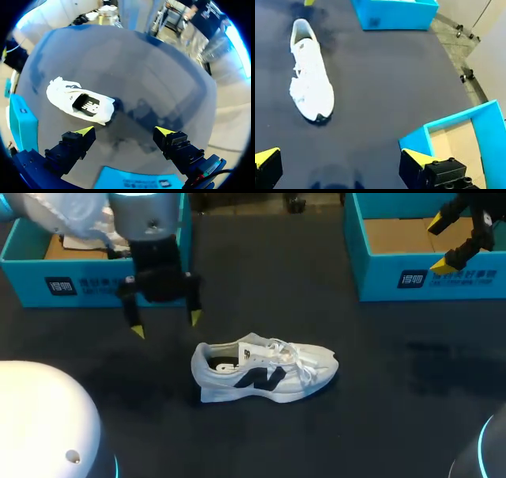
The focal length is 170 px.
(1) Give an estimate of the distance between the shoe at pixel (x=308, y=73) and the spot at (x=283, y=48). Give it in inches.
Solution: ~8.4 in
(2) Please give distance of the spot at (x=315, y=51) from the spot at (x=283, y=59). Give it in inches.
Solution: ~6.4 in
(3) Does the camera see the spot at (x=371, y=180) from a shorter distance than the spot at (x=405, y=114)? (Y/N)
Solution: Y
(4) Is the shoe at pixel (x=308, y=73) nearer than 20 in to the camera or not? (Y/N)
Solution: Y
(5) Let me check the distance from the spot at (x=436, y=70) to the spot at (x=371, y=180). Give it in inches.
Solution: ~17.2 in
(6) Measure how far the spot at (x=405, y=114) and the spot at (x=325, y=177) are from each other. Give it in inches.
Solution: ~11.0 in
(7) How far into the scene is the spot at (x=436, y=70), counting from the camera, in inches?
Solution: ~23.5 in
(8) Which object lies further away from the lens, the spot at (x=315, y=51) or the spot at (x=283, y=59)?
Solution: the spot at (x=283, y=59)
